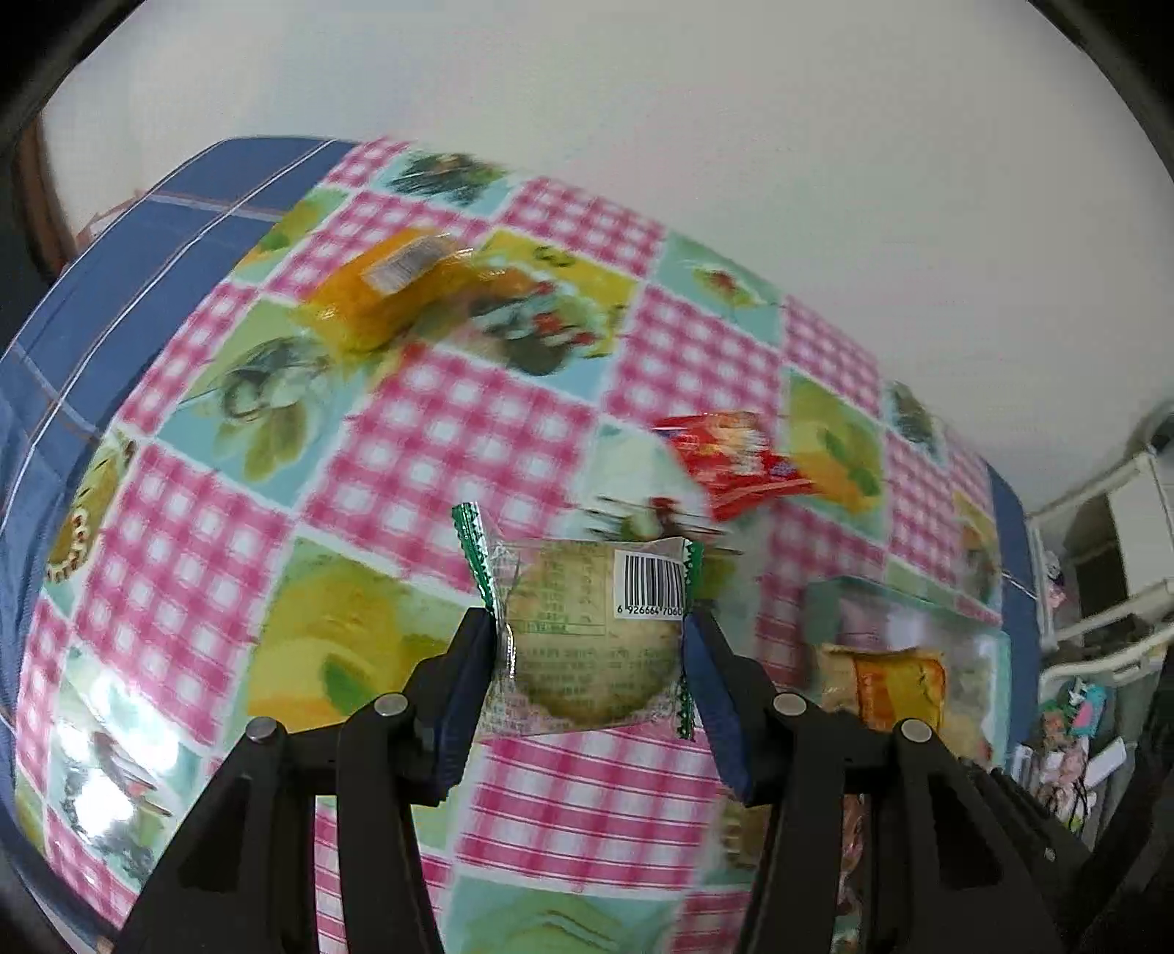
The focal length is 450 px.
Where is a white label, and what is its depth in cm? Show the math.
Position in the image: (650, 581)
Edge pixels: (647, 618), (651, 553)
Size in pixels = √((651 − 647)² + (618 − 553)²) = 65 px
Actual size ≈ 1.7 cm
Depth = focal length × actual size ÷ size in pixels = 450 × 1.7 ÷ 65 = 11.8 cm
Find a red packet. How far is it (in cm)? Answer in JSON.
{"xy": [723, 448], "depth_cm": 22.2}
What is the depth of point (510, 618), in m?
0.103
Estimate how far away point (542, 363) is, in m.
0.254
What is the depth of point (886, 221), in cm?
25.9
